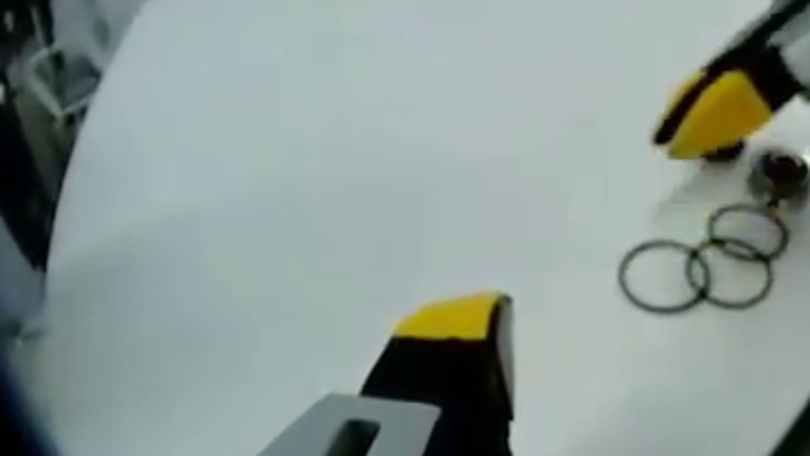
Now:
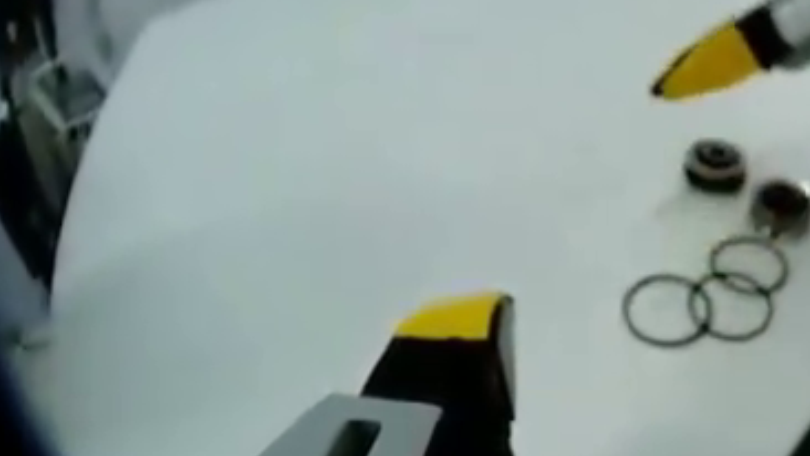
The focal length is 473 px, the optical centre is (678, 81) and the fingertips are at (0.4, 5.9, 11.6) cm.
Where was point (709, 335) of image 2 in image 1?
[707, 301]
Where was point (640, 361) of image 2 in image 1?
[636, 329]
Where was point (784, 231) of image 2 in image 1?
[783, 198]
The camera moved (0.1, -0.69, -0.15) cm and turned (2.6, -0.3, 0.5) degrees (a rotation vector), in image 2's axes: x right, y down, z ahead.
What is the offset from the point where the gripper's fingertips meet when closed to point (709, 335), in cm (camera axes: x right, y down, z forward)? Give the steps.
In image 1: (707, 301)
Lens distortion: too large to triangulate
Estimated depth: about 20.7 cm
Right of the camera: about 1.5 cm
Down from the camera: about 12.4 cm
From the fingertips = (right, down, depth) - fingertips = (1.5, 12.4, 20.7) - (0.4, 5.9, 11.6) = (1.1, 6.5, 9.1) cm
Between the fingers? no
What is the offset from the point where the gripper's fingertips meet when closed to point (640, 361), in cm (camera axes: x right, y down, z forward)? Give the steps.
In image 1: (636, 329)
Lens distortion: too large to triangulate
Estimated depth: about 19.1 cm
Right of the camera: about -1.8 cm
Down from the camera: about 13.0 cm
From the fingertips = (right, down, depth) - fingertips = (-1.8, 13.0, 19.1) - (0.4, 5.9, 11.6) = (-2.2, 7.1, 7.5) cm
Between the fingers? no
